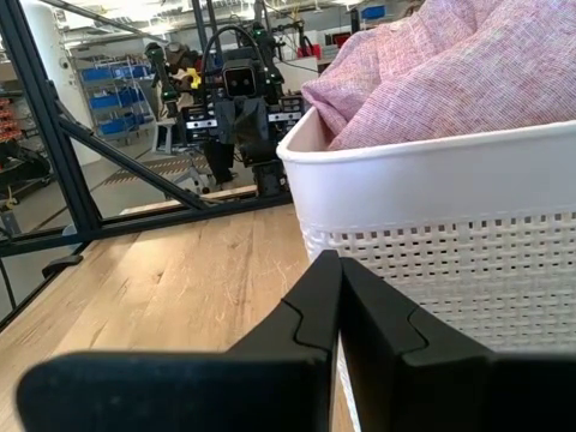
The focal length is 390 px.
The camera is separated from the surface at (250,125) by 55 centimetres.
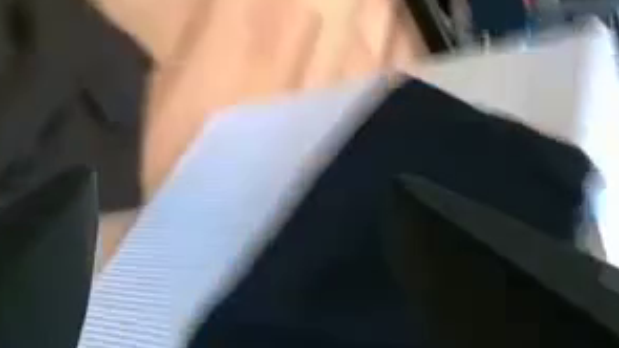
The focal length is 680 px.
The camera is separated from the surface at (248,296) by 26 centimetres.
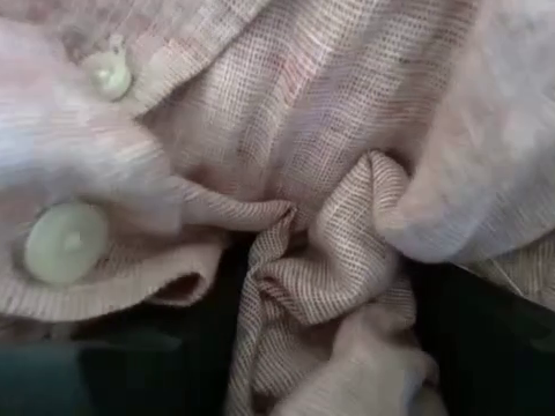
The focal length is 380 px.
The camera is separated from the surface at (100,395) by 4 centimetres.
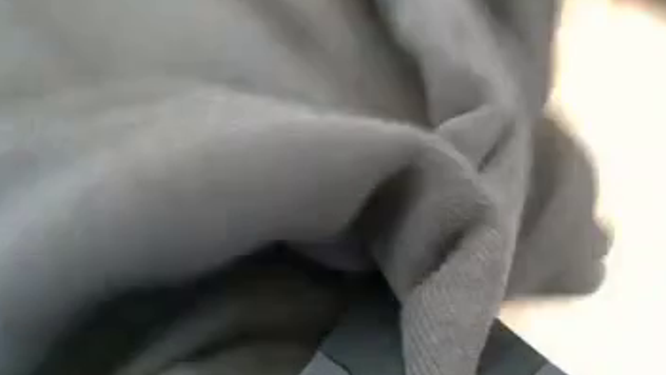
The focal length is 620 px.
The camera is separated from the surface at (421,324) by 8 centimetres.
